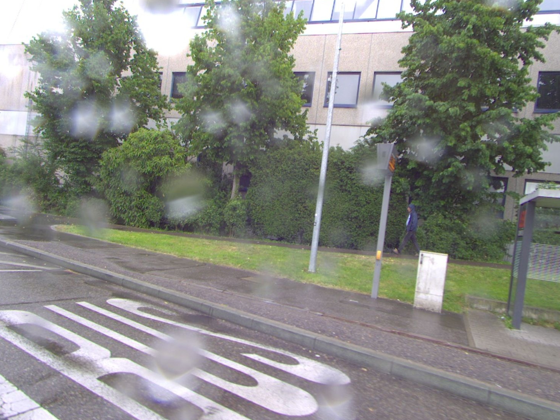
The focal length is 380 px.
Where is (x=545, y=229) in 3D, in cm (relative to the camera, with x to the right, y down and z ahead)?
(914, 64, 1296)

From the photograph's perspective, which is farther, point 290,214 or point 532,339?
point 290,214

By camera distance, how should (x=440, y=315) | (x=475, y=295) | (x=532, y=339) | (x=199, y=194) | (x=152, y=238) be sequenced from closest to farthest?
(x=532, y=339)
(x=440, y=315)
(x=475, y=295)
(x=152, y=238)
(x=199, y=194)

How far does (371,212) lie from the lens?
14490 mm

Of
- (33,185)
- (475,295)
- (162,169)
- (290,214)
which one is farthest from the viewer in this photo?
(33,185)

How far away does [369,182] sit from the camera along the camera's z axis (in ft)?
48.1

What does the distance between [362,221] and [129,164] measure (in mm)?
10778

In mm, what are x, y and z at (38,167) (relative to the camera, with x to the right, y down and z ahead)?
(-13239, -2249, 20701)

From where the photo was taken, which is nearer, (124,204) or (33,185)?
(124,204)

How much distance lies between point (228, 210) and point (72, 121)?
399 inches

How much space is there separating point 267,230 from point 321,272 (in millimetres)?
5847

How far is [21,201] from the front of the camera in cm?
2187

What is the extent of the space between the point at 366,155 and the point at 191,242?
296 inches

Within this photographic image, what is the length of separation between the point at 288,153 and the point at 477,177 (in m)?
7.16

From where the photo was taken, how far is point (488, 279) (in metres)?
9.82

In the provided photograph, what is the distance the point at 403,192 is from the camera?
47.2ft

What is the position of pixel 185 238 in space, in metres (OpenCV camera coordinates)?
(-3.50, 1.00, 13.88)

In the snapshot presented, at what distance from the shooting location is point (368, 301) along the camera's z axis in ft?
25.9

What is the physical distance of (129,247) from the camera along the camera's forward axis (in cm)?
1176

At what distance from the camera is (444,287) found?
7.56 metres

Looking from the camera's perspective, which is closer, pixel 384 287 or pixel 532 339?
pixel 532 339

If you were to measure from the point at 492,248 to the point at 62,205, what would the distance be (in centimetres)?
2036

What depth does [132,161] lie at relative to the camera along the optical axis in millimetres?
17245
